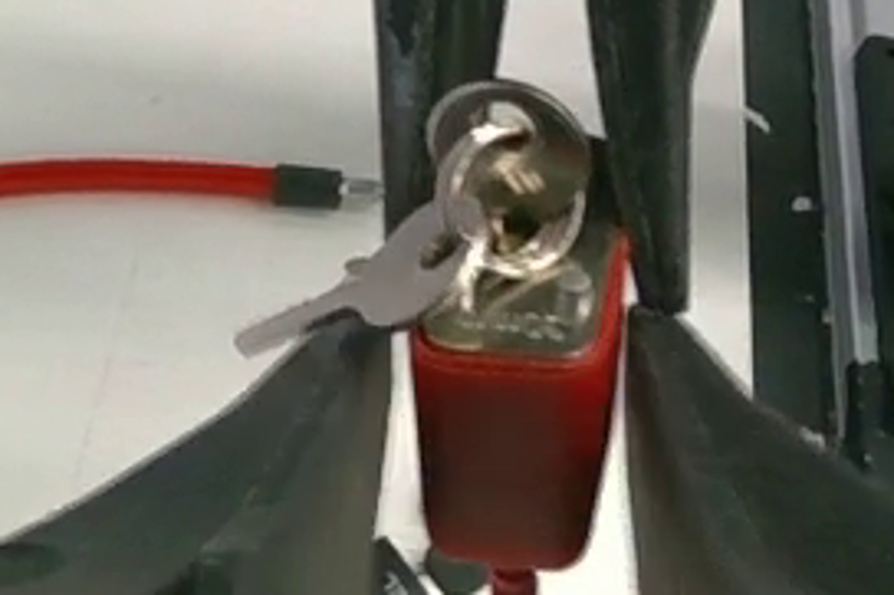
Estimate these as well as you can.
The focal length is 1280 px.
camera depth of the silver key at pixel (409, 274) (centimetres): 11.5
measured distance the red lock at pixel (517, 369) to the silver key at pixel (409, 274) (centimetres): 1.3
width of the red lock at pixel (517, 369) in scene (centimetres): 1.8
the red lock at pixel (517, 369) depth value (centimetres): 11.3
